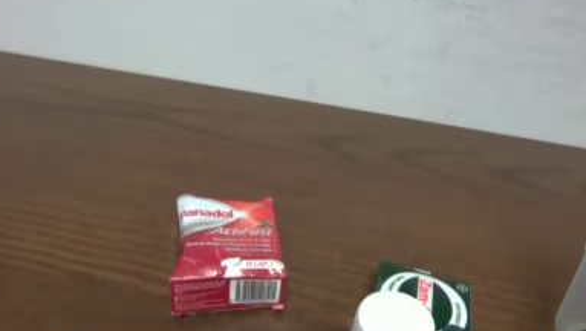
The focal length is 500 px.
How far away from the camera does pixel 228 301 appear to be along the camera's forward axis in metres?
0.31

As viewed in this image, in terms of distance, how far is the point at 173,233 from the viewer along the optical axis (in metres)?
0.38

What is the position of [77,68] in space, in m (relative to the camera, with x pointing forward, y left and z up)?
(0.639, 0.268, 0.121)

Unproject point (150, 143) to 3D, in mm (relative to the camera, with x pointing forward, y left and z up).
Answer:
(495, 138, 21)

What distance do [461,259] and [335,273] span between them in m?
0.11

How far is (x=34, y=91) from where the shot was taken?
0.57m

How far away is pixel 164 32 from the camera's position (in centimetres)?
60.0

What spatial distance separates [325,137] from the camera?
0.55 metres

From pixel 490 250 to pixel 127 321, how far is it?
0.28 m

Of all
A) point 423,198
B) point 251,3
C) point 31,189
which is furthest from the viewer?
point 251,3

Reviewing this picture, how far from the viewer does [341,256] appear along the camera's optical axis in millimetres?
375

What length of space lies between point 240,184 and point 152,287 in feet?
0.47

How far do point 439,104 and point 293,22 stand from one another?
19.7 cm

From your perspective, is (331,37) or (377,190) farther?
(331,37)

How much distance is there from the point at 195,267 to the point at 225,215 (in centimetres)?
5.2

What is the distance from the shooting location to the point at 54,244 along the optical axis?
0.36 metres

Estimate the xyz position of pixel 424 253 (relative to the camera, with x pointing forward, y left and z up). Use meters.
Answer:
(0.388, -0.105, -0.070)

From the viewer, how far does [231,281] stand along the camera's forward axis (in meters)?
0.30

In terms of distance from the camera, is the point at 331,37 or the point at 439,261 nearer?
the point at 439,261

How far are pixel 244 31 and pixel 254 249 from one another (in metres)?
0.34

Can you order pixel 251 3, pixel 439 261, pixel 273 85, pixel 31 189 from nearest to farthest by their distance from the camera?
1. pixel 439 261
2. pixel 31 189
3. pixel 251 3
4. pixel 273 85

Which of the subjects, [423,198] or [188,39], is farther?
[188,39]

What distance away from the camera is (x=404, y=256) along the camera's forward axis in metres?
0.38
